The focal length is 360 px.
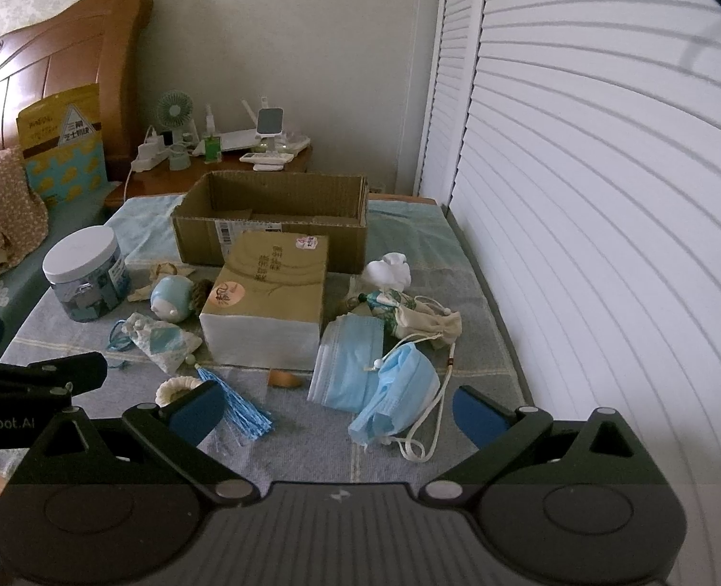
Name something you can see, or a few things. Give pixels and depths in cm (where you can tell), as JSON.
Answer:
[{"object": "grey-blue checked cloth", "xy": [305, 435], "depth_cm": 24.9}, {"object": "plain brown cardboard box", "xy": [276, 215]}]

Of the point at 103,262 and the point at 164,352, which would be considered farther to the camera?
the point at 103,262

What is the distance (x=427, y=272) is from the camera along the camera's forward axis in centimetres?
41.3

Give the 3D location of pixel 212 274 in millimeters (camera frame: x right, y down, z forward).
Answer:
(-172, -22, 390)

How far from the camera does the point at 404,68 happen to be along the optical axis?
0.880 metres

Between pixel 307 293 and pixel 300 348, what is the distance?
0.147 feet

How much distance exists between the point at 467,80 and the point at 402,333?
44.3 centimetres

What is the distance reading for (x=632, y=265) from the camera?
185 millimetres

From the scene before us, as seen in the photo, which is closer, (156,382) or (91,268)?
(156,382)

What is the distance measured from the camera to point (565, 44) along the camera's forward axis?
225 millimetres

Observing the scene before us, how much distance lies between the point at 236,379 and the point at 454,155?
49.7 cm

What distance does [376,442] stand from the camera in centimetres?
25.0

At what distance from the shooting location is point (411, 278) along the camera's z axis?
1.310ft

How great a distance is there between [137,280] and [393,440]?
0.345 m

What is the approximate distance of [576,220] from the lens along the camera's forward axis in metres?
0.251

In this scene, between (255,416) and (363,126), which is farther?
(363,126)

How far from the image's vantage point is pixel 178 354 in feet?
0.910

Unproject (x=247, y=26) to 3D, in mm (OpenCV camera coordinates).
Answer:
(-313, -772, 775)
